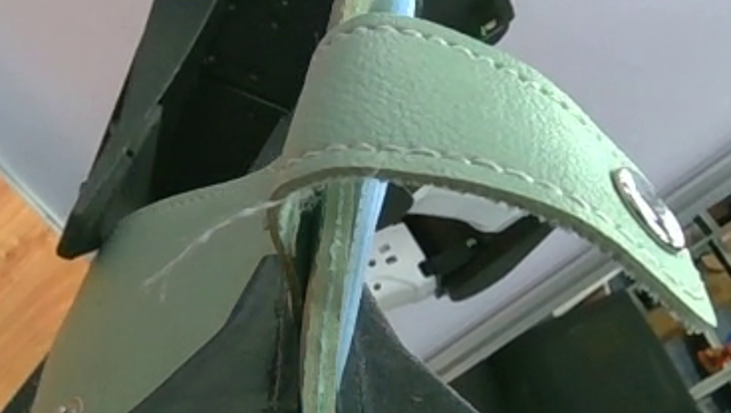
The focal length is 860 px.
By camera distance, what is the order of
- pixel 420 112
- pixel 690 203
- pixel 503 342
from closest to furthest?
pixel 420 112, pixel 690 203, pixel 503 342

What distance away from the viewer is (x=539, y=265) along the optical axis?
36.39 inches

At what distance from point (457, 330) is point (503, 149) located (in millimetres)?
881

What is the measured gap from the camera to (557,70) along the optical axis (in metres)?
0.853

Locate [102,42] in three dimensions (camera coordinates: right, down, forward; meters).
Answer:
(-0.274, -0.170, 0.872)

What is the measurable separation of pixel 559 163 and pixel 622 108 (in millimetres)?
811

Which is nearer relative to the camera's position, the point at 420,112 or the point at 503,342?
the point at 420,112

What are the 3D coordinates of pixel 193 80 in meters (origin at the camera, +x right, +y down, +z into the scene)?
(-0.053, -0.038, 0.258)

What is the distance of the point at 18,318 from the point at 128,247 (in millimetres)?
596

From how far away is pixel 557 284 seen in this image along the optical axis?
0.924 meters

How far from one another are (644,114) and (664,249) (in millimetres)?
813

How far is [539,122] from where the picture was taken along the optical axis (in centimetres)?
9.7

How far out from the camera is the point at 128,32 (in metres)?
0.867

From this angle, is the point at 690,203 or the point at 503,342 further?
the point at 503,342

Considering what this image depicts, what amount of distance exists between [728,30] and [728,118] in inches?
3.47

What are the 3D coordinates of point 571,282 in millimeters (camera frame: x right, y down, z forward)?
(216, 80, 923)

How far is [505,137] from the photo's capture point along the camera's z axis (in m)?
0.094

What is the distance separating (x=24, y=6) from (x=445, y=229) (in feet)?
1.699

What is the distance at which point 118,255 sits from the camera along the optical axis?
0.684 ft

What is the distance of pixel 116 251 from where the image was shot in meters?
0.211

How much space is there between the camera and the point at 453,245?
2.098ft

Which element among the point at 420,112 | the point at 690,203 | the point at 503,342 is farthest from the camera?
the point at 503,342
